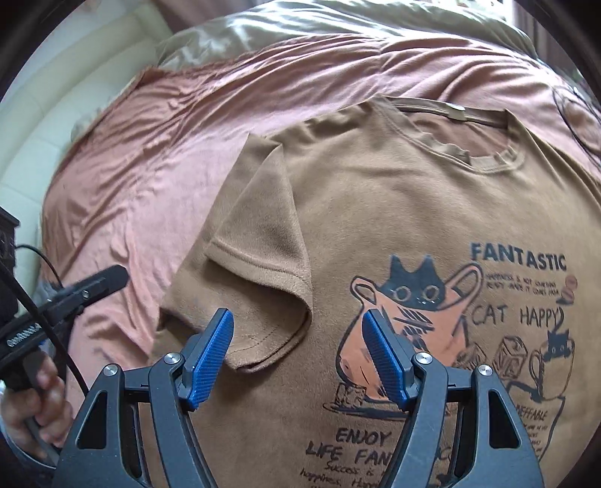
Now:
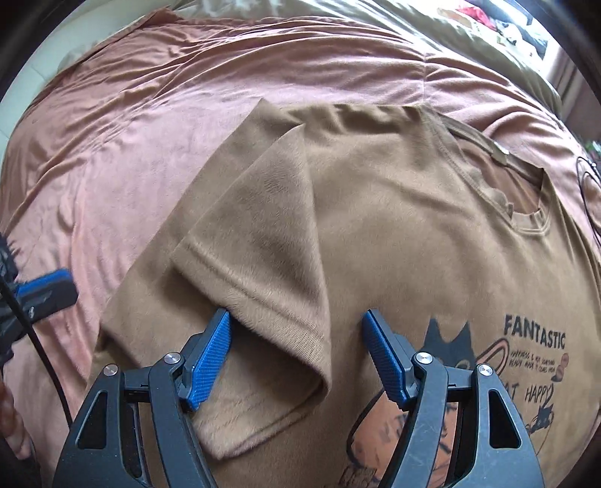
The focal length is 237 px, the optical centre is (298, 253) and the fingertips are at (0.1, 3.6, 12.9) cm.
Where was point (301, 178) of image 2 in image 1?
[282, 184]
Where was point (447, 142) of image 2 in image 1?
[399, 120]
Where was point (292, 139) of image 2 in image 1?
[274, 158]
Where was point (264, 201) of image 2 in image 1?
[259, 205]
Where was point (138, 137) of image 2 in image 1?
[166, 183]
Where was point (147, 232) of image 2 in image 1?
[187, 244]
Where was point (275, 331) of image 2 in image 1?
[274, 281]
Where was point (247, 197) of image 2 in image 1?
[248, 205]
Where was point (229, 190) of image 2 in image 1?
[236, 203]
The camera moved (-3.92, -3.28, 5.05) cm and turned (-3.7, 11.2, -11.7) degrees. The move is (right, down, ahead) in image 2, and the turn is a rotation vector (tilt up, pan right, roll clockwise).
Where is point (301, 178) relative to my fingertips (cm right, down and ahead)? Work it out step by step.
Match in image 1: (282, 184)
Lens distortion: small
Corrected for the turn = (282, 184) rotated by (3.7, -11.2, 11.7) degrees = (251, 158)
Shift in x = 251 - 301 = -50 px
Pixels from centre = 251 - 298 = -47 px
Depth = (focal length * move right - pixels from centre * move ahead) / shift = (237 * (-3.92) - (-47) * 5.05) / (-50) = (-929.04 - (-237.35)) / (-50) = -691.69 / (-50) = 13.8 cm
Right of the camera = (x - centre x) * depth / focal length = (301 - 298) * 13.8 / 237 = 0.2 cm
Down from the camera = (y - centre y) * depth / focal length = (178 - 253) * 13.8 / 237 = -4.4 cm
From the fingertips = (right, down, depth) - fingertips = (0.2, -4.4, 13.8) - (0.1, 3.6, 12.9) = (0.1, -8.0, 0.9) cm
Between the fingers? no
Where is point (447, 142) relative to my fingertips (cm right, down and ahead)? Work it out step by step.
Match in image 1: (399, 120)
Lens distortion: too large to triangulate
Estimated depth: about 16.1 cm
Right of the camera: about 13.3 cm
Down from the camera: about -9.8 cm
From the fingertips = (right, down, depth) - fingertips = (13.3, -9.8, 16.1) - (0.1, 3.6, 12.9) = (13.2, -13.4, 3.2) cm
Between the fingers? no
